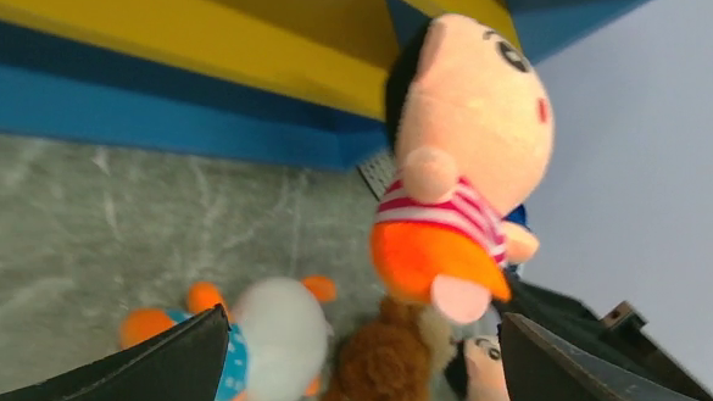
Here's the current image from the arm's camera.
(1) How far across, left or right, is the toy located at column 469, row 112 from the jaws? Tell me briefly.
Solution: About 1.8 inches right, I think.
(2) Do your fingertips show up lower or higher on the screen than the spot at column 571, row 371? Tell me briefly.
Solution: In the picture, the fingertips appear higher than the spot at column 571, row 371.
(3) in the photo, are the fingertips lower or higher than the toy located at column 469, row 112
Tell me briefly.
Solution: The fingertips are lower in the photo.
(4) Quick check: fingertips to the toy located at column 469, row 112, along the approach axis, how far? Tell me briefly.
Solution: Around 4.8 inches to go.
